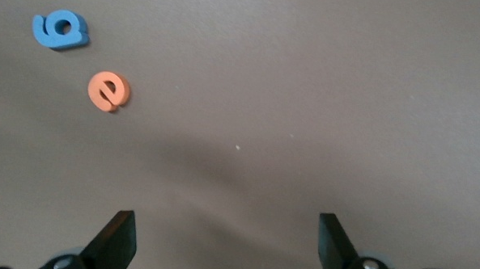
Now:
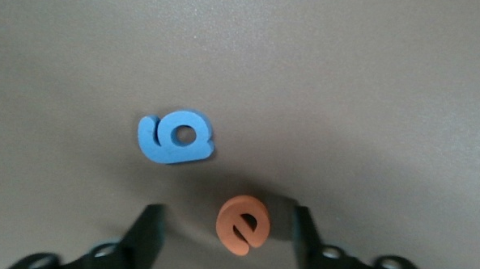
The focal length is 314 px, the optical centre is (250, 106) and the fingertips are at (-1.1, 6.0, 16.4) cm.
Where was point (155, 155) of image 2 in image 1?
[44, 41]
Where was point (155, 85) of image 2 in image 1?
out of view
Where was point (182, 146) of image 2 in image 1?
[62, 34]
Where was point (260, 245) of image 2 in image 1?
[118, 102]
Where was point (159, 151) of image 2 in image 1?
[47, 38]
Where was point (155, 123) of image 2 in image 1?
[43, 19]
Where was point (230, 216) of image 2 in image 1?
[97, 83]
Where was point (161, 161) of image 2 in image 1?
[48, 45]
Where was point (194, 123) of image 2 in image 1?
[69, 18]
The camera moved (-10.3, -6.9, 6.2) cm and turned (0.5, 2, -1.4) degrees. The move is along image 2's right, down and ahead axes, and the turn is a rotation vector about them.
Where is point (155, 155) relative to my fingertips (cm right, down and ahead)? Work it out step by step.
In image 1: (44, 41)
Lens distortion: small
Without the rotation = (44, 41) rotated by (-0.5, -2, 1.4) degrees = (30, 37)
Parallax in x = 30 - 155 = -125 px
Pixels from centre = 30 - 250 = -220 px
Depth = (focal length * move right - pixels from centre * move ahead) / parallax = (314 * (-10.3) - (-220) * 6.2) / (-125) = (-3234.2 - (-1364)) / (-125) = -1870.2 / (-125) = 15.0 cm
Right of the camera = (x - centre x) * depth / focal length = (155 - 250) * 15.0 / 314 = -4.5 cm
Down from the camera = (y - centre y) * depth / focal length = (155 - 106) * 15.0 / 314 = 2.3 cm
From the fingertips = (right, down, depth) - fingertips = (-4.5, 2.3, 15.0) - (-1.1, 6.0, 16.4) = (-3.4, -3.7, -1.4) cm
Is that point where the fingertips would close? no
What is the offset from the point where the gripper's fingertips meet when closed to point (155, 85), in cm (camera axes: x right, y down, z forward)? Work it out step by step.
In image 1: out of view, so can't triangulate
Depth by eye: about 15.1 cm
Right of the camera = (x - centre x) * depth / focal length = (155 - 250) * 15.1 / 314 = -4.6 cm
Down from the camera = (y - centre y) * depth / focal length = (85 - 106) * 15.1 / 314 = -1.0 cm
From the fingertips = (right, down, depth) - fingertips = (-4.6, -1.0, 15.1) - (-1.1, 6.0, 16.4) = (-3.5, -7.0, -1.3) cm
Is that point where the fingertips would close? no
